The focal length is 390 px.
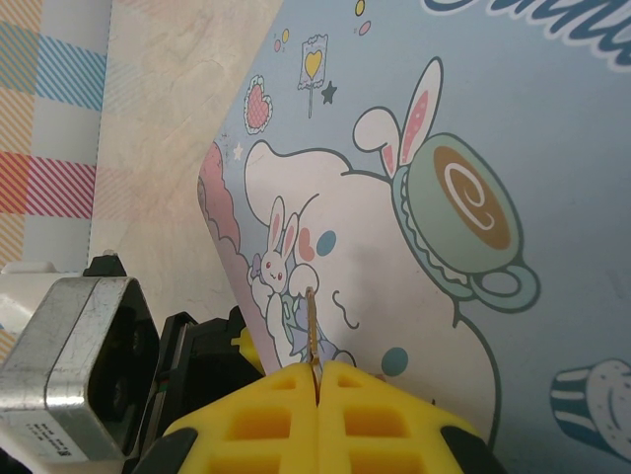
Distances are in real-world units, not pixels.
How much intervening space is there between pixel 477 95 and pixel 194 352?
0.472 feet

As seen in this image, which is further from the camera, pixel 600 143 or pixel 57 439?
pixel 57 439

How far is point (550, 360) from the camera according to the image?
0.067m

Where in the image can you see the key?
[311, 331]

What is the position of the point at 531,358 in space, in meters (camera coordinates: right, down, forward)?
(0.040, 0.022, 0.069)

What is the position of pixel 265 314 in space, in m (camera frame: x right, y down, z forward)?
(-0.016, 0.027, 0.138)

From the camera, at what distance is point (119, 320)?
112mm

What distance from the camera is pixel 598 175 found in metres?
0.065

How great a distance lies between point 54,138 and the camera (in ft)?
1.912

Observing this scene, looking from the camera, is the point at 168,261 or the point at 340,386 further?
the point at 168,261

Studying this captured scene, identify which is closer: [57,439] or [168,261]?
[57,439]

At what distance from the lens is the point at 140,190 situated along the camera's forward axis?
0.424m

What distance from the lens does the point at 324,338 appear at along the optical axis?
110 mm

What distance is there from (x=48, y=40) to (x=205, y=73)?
1.343ft

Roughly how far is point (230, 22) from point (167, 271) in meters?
0.220

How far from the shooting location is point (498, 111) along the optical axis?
0.254 feet

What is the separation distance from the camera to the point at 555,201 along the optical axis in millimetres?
69

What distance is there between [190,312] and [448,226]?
27.9cm
